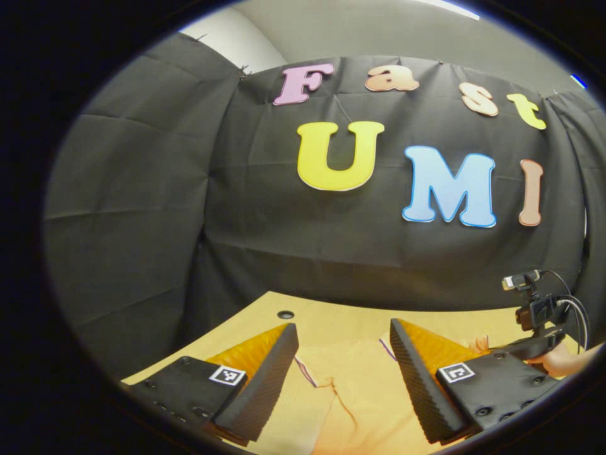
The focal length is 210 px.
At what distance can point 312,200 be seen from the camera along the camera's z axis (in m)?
0.764

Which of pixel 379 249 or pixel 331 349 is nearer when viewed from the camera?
pixel 331 349

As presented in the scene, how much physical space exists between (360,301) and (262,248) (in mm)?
472

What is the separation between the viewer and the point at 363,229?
2.284 ft

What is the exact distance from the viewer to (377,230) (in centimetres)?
67.8

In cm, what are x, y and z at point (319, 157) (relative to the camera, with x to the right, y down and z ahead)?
(5.4, -31.7, 75.7)

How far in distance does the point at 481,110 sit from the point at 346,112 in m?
0.631

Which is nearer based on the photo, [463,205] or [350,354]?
[350,354]

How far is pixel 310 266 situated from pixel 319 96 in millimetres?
873

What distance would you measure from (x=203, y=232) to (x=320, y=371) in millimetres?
906

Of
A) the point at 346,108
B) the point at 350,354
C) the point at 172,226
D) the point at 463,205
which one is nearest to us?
the point at 350,354

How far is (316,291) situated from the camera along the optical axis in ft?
2.511

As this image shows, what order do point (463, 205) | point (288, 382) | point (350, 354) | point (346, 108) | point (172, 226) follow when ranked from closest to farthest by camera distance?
point (288, 382), point (350, 354), point (463, 205), point (346, 108), point (172, 226)

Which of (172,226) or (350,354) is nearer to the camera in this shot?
(350,354)

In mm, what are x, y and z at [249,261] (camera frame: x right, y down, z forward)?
(-243, 167, 874)

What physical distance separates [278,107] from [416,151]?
69.7 cm

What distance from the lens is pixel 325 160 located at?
74.8 centimetres

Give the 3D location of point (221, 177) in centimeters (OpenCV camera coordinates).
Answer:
(-41.8, -28.3, 93.8)

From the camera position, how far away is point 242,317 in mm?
607

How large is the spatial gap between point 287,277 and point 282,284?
0.046 metres

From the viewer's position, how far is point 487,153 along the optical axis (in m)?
0.494

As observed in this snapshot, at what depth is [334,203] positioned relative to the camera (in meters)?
0.733

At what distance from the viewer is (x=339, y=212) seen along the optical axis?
0.727m
